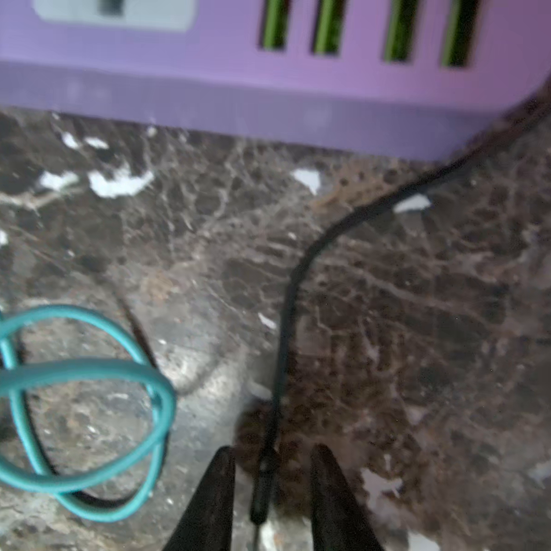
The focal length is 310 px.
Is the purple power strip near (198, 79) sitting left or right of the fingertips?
left
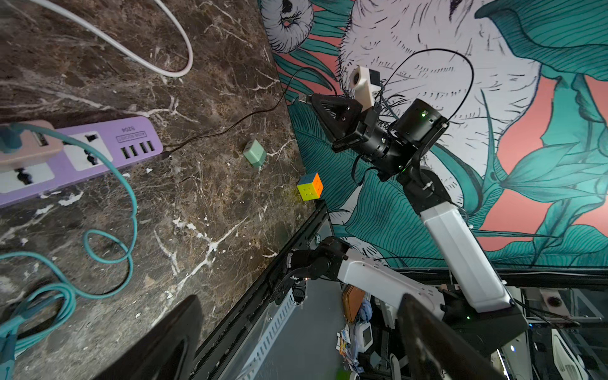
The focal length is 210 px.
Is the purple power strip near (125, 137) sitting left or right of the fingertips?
left
